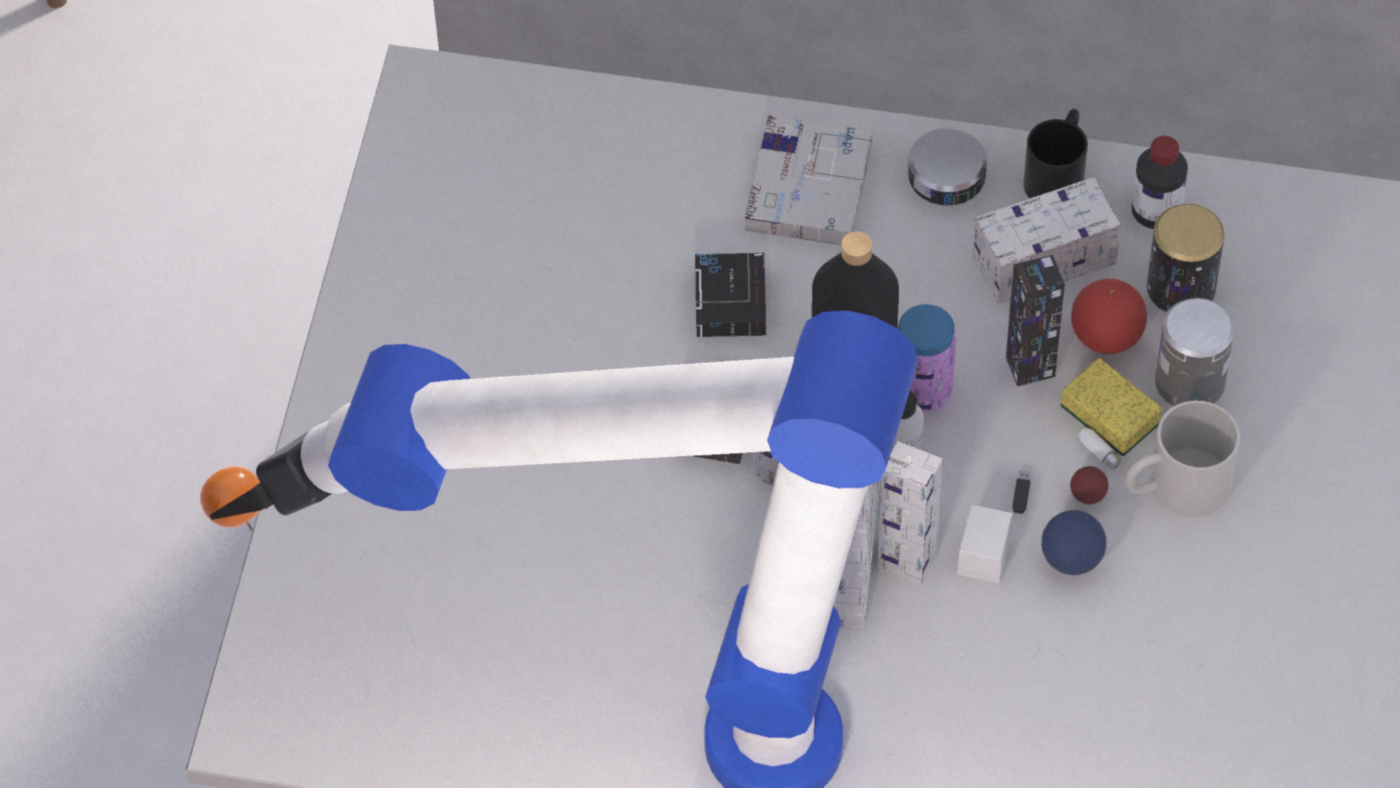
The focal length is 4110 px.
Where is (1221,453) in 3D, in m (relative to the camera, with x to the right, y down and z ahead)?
(0.542, 0.062, 4.266)

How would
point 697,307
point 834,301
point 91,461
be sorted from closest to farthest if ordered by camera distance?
point 834,301
point 697,307
point 91,461

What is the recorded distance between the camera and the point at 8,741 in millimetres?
4922

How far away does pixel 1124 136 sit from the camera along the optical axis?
15.935 feet

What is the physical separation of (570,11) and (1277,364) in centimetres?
100.5

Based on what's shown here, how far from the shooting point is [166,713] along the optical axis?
4939mm

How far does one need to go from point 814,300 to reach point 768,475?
0.754ft

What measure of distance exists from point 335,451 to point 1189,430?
998 mm

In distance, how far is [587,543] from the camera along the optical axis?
4.24 m

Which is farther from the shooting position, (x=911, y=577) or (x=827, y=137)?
(x=827, y=137)

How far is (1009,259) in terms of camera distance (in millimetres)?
4338

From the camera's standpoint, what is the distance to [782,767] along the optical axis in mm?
4058

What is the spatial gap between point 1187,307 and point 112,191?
1693mm

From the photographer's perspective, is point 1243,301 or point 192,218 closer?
point 1243,301

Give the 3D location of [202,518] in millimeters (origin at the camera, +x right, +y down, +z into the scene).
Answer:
(-616, 154, 5088)

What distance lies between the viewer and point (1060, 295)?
13.825ft

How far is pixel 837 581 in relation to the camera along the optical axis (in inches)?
148.98
